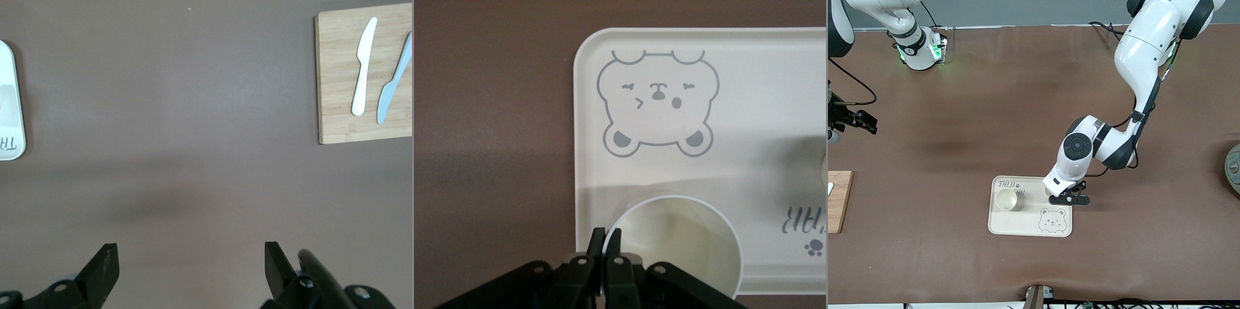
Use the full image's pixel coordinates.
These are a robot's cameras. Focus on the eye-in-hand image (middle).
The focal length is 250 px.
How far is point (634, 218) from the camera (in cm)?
21.0
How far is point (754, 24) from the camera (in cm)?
21.2
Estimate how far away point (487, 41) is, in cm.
21.3
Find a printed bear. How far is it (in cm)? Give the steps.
Location: (658, 103)
Opposite edges: (604, 103), (712, 103)
Size in pixels = 712 − 604 = 108 px
True size ≈ 9.2 cm
Distance from the camera = focal length × true size ÷ size in pixels = 250 × 9.2 ÷ 108 = 21.3 cm
